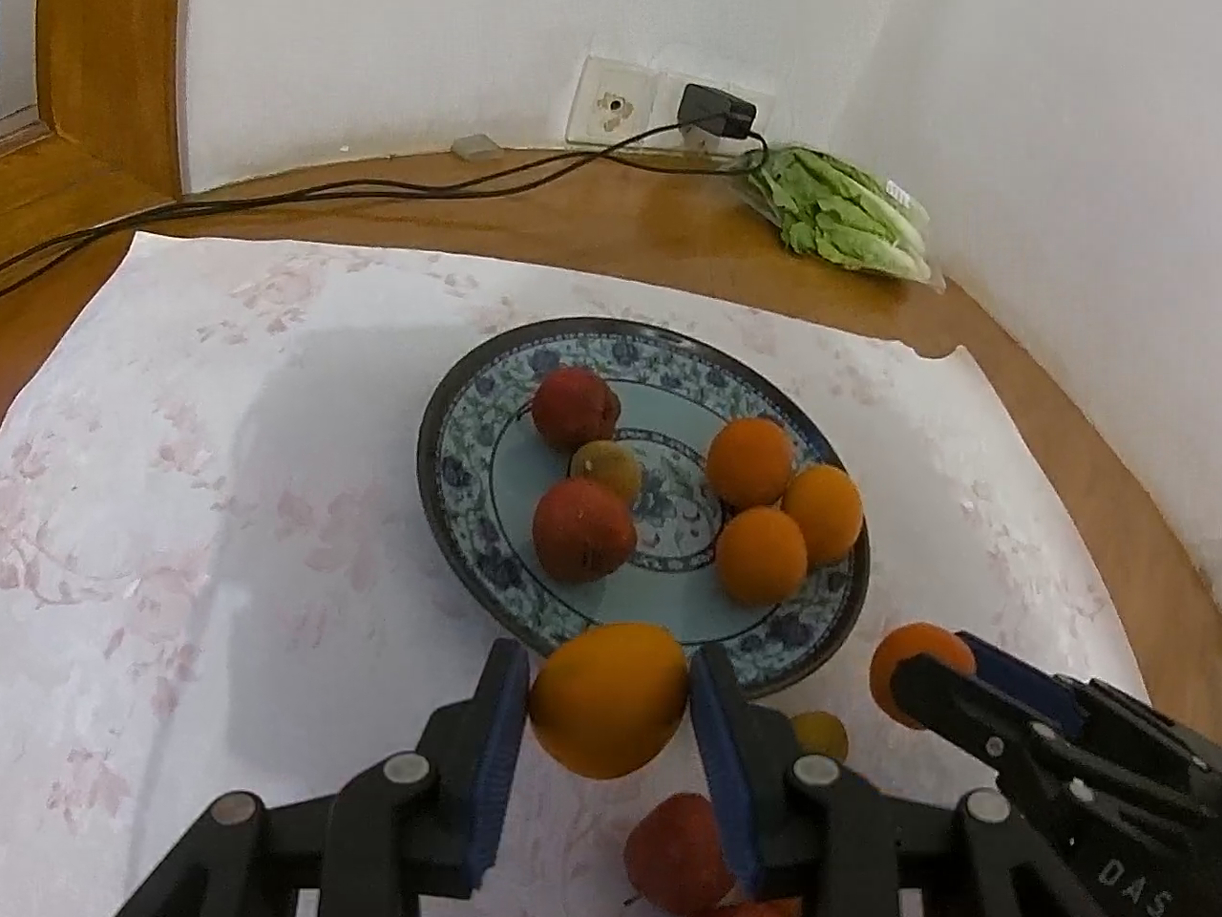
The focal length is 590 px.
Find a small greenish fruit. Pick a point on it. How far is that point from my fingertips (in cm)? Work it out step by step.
Where the fingertips would meet: at (603, 660), depth ≈ 13.1 cm
Small greenish fruit: at (605, 466), depth ≈ 19.8 cm
Forward = object depth - fingertip depth = 19.8 - 13.1 = 6.7 cm
Right of the fingertips ≈ 0.1 cm
Down from the fingertips ≈ -4.9 cm
Total distance = √(forward² + right² + down²) = √(6.7² + 0.1² + (-4.9)²) = 8.3 cm
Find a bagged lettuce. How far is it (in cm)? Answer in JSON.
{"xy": [839, 213], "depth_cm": 44.1}
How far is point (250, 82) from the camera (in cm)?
26.3
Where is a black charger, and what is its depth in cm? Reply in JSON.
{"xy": [715, 108], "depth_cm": 45.1}
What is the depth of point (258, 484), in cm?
17.9
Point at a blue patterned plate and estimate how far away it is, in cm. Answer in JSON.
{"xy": [476, 428], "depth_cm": 21.1}
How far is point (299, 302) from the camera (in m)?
0.244
